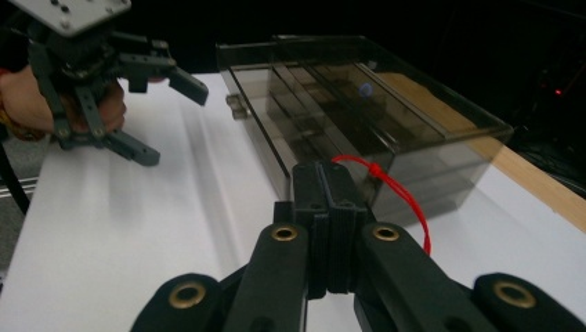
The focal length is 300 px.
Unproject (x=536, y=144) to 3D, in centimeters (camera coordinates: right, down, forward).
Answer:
(136.3, -11.9, 166.2)

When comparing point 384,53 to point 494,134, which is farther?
point 384,53

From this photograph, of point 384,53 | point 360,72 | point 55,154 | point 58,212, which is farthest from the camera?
point 360,72

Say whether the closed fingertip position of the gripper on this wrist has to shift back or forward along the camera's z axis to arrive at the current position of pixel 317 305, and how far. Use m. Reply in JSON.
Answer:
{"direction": "forward", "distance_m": 0.110}

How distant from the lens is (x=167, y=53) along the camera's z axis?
0.306m

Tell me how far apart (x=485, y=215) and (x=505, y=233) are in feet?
0.080

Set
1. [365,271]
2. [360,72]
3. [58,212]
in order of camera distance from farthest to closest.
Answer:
[360,72]
[58,212]
[365,271]

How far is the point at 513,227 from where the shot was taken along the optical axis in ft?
1.008

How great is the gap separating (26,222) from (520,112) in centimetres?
182.7

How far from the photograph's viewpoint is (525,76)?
1.279 m

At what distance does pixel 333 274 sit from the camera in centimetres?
7.8

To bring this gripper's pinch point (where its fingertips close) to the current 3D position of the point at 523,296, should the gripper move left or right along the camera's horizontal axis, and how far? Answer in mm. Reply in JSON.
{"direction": "right", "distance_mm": 32}

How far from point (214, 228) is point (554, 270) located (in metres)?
0.311

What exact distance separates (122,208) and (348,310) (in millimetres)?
212

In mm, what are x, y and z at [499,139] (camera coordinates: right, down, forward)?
(174, -23, 250)

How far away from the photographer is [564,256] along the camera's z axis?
0.940 feet

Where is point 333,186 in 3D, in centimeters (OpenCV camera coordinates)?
(1.2, 0.6, 8.9)

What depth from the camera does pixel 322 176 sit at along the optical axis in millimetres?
98

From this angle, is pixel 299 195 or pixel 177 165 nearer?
pixel 299 195

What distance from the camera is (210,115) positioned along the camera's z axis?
0.401 m

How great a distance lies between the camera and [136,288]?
0.216m

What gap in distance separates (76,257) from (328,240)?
236mm

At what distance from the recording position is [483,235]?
0.295 meters

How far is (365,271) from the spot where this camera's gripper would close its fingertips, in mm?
46

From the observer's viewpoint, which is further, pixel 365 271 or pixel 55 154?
pixel 55 154

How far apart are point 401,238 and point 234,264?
0.197 metres

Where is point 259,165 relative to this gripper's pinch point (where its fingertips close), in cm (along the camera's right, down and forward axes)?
(-4.6, -0.7, 22.4)
